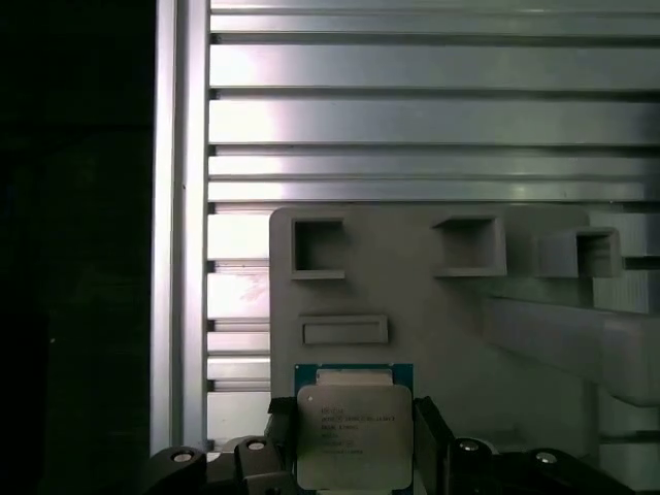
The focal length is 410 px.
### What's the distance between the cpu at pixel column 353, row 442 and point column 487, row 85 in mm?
255 mm

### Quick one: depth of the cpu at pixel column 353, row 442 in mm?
148 mm

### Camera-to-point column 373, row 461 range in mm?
148 mm

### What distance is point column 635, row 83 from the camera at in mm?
289 mm

